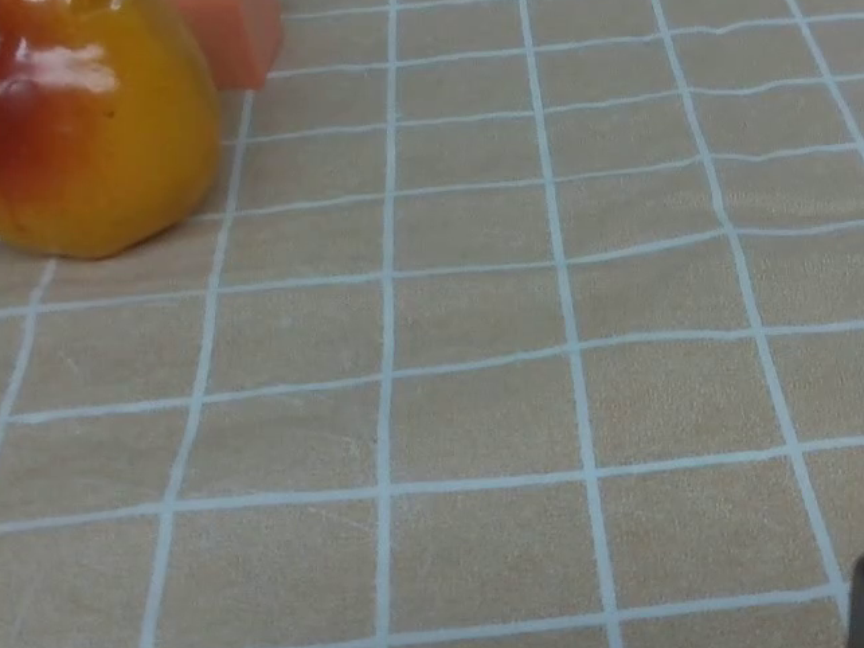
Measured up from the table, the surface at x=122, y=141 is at 4.0 cm.
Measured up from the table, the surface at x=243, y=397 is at 0.0 cm.
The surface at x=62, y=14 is 7.4 cm above the table.
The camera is 21.5 cm above the table.
